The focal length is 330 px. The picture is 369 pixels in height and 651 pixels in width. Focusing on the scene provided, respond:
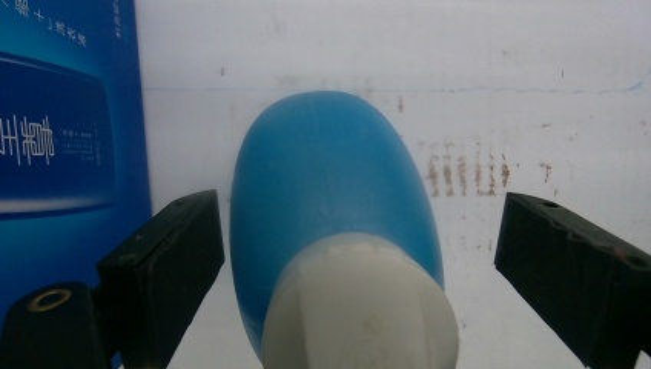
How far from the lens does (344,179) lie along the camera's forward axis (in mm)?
74

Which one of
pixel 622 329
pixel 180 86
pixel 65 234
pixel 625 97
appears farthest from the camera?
pixel 625 97

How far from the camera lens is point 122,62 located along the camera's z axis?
199 millimetres

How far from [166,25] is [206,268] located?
20.0 cm

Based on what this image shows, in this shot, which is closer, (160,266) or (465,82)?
(160,266)

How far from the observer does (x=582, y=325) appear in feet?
0.224

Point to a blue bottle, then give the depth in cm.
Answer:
[330,168], 7.5 cm

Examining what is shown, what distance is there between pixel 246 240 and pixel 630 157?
314mm

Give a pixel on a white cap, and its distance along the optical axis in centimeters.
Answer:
(361, 315), 4.9 centimeters

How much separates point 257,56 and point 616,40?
26.5 centimetres

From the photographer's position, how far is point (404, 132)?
0.788 ft

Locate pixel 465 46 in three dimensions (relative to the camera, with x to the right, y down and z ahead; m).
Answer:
(0.102, -0.099, 0.238)

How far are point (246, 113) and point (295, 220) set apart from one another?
0.579ft

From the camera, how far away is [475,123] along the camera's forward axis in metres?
0.244

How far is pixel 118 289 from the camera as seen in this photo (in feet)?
0.200

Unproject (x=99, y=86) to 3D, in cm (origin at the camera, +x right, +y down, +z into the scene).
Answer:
(-11.8, -5.1, 17.3)

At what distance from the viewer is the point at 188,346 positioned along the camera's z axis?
0.245 metres

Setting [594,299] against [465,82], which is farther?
[465,82]

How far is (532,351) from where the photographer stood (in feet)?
0.875
